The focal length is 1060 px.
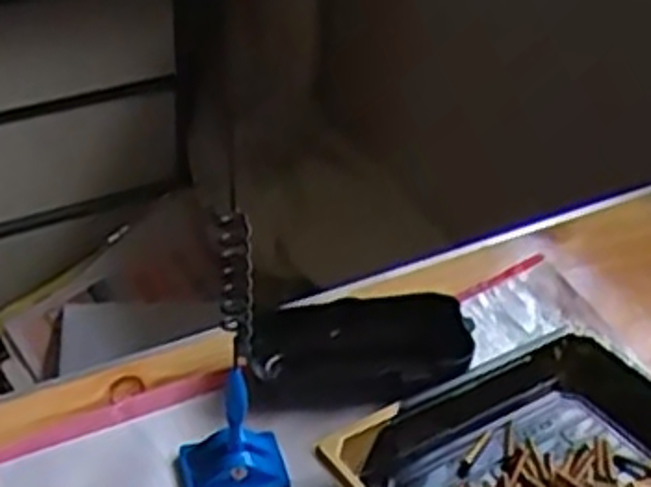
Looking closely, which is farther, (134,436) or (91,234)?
(91,234)

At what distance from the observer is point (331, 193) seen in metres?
1.339

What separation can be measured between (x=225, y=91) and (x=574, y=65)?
0.424 m

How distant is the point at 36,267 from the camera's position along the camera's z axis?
4.289 feet

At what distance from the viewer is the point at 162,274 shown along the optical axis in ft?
4.160

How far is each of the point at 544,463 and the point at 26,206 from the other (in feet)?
2.994

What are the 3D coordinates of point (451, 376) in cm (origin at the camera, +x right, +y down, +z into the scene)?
(6.0, 6.3, 50.1)

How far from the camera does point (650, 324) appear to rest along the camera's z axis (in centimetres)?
57.6

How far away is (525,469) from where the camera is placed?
469 millimetres

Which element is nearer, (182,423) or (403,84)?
(182,423)

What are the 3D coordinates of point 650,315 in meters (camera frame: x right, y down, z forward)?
(0.178, 0.040, 0.585)

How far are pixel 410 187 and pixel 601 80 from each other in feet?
0.870

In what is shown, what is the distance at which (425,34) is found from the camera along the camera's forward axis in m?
1.313

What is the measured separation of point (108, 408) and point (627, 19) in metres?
0.964

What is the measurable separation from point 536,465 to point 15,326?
890mm

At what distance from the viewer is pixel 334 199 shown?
133.6 cm

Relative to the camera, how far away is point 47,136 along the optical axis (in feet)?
4.027

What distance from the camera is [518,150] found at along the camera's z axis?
1.345 m

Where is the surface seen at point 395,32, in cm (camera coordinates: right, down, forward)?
(8.6, -25.9, 132.0)

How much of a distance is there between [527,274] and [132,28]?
0.722 metres

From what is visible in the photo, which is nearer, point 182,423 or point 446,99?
point 182,423
